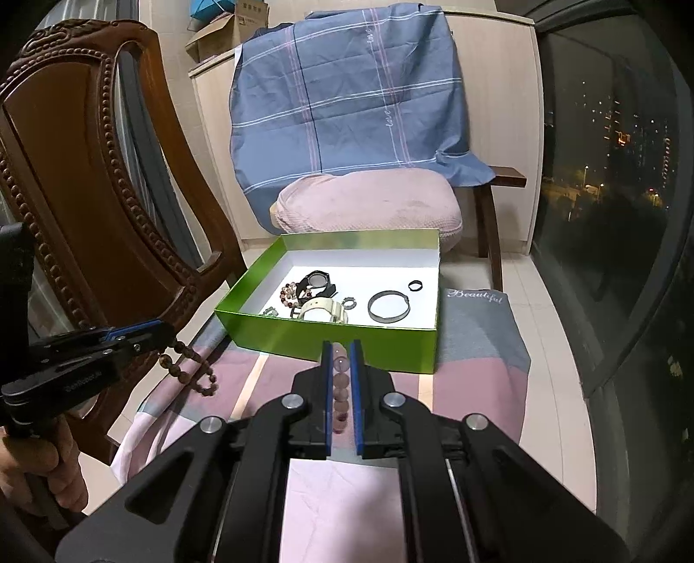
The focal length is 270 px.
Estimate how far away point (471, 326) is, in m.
0.30
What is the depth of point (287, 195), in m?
0.59
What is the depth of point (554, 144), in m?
0.72
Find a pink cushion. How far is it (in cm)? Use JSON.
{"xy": [401, 198], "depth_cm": 49.2}
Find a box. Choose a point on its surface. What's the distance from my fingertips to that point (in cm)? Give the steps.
Where the fingertips would meet: at (345, 354), depth ≈ 12.9 cm
Box: at (365, 263), depth ≈ 44.9 cm
Forward = object depth − fingertip depth = 44.9 − 12.9 = 32.0 cm
Right of the fingertips ≈ 3.5 cm
Down from the fingertips ≈ -6.7 cm
Total distance = √(forward² + right² + down²) = √(32.0² + 3.5² + (-6.7)²) = 32.9 cm
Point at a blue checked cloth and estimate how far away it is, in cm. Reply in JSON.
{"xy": [336, 92], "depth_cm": 83.2}
